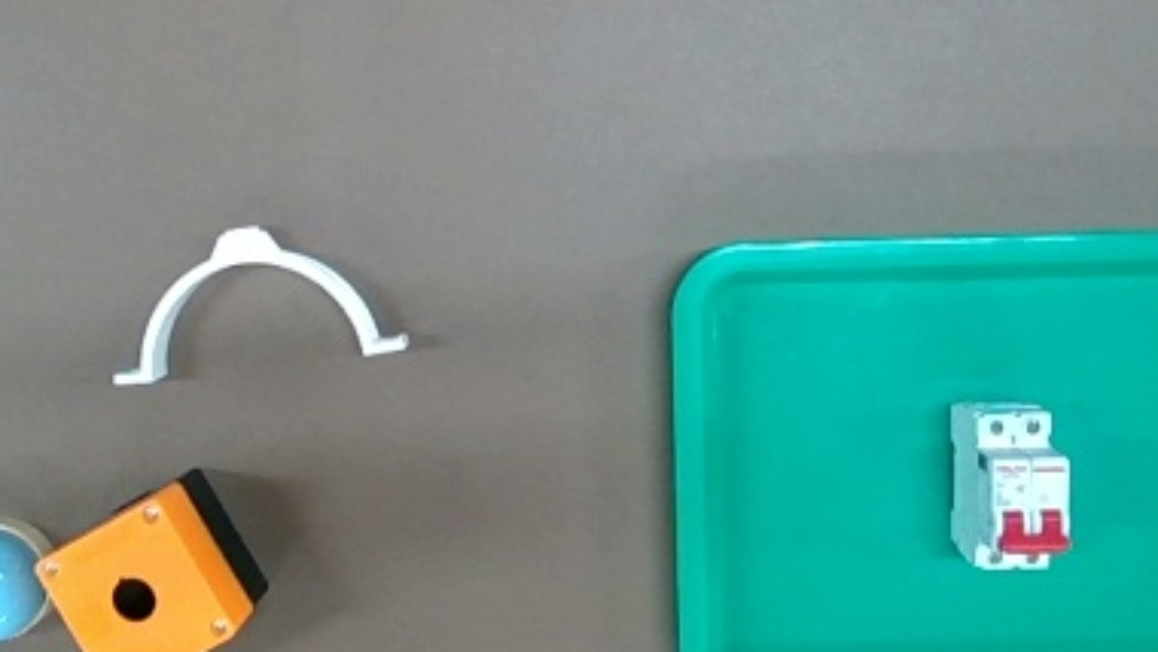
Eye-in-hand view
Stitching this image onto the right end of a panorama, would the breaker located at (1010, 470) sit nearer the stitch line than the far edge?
no
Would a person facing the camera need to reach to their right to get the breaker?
no
